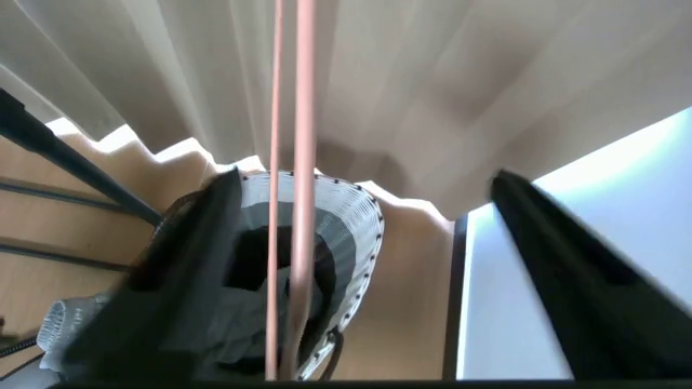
Q1. Depth to the spot at <374, 39>, please. In centimetres, please.
A1. The camera is 44.1 cm from the spot at <374, 39>.

Q2. What is the true 3D distance from the spot at <40, 191> to the spot at <675, 49> in centimetres?
A2. It's about 136.5 cm.

Q3. Where along the depth axis is the spot at <598, 86>, counting from the camera in centimetres?
A3. It's about 47.7 cm away.

Q4. Is the separation between the spot at <40, 191> and the camera under 200 cm?
A4. Yes.

Q5. what's the real distance the spot at <374, 39> to the spot at <388, 337>
In centimetres, please.
A5. Approximately 85.7 cm.

